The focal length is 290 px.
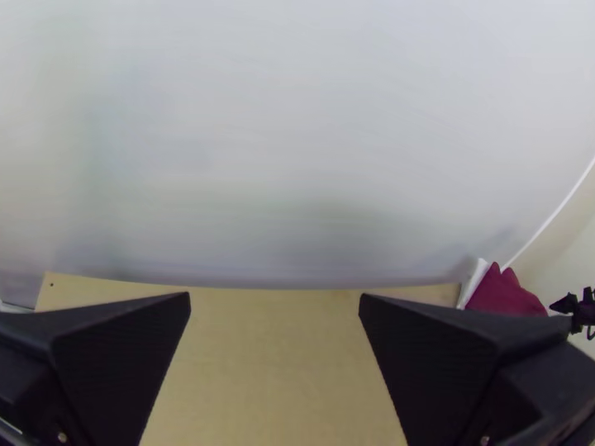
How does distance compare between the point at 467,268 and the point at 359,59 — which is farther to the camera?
the point at 467,268

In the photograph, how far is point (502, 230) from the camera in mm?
750

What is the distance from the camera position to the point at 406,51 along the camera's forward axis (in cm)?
31.1

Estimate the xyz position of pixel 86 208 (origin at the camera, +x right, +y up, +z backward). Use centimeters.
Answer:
(-35.3, 2.6, -38.4)

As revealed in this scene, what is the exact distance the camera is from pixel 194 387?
1.180 feet

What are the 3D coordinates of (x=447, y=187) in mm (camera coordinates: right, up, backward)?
(317, 74, -539)

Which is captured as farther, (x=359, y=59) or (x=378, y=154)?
(x=378, y=154)

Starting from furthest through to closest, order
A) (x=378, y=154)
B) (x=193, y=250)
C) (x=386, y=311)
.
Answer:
(x=193, y=250) → (x=378, y=154) → (x=386, y=311)

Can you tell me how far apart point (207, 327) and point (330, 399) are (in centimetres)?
24.1

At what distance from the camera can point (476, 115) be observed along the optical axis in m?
0.407

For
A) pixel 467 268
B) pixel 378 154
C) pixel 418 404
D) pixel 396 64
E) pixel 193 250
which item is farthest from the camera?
pixel 467 268

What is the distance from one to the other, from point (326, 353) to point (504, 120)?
560mm

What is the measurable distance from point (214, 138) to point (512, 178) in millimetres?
690

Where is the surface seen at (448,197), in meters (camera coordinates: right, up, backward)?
(0.331, 0.056, -0.562)

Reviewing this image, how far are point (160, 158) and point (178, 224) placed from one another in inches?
5.53

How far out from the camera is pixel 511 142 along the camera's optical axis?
470 mm

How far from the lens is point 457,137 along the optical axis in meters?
0.440

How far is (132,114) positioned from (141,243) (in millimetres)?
265

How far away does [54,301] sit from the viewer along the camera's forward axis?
355 millimetres

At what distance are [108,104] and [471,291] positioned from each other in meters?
0.817

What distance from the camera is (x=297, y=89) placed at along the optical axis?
333mm

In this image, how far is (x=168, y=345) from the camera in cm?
8.1

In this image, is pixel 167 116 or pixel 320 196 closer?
pixel 167 116
